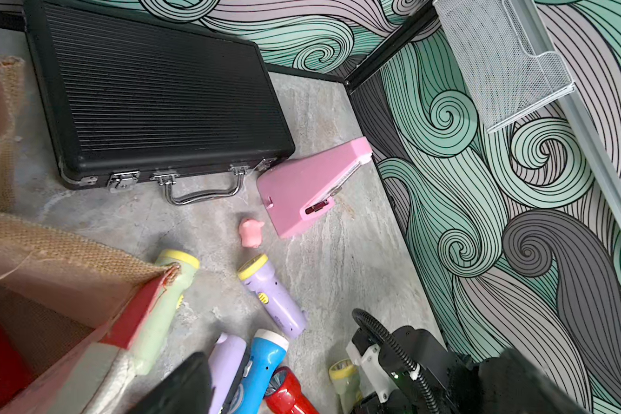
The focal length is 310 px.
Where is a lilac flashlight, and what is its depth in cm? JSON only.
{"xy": [258, 278], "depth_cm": 43.4}
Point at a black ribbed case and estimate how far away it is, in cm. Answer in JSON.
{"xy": [159, 94], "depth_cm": 40.7}
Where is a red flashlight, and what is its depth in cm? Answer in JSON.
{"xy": [286, 400], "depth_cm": 40.0}
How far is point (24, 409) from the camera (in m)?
0.228
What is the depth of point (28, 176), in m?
0.339
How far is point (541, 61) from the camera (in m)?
0.540
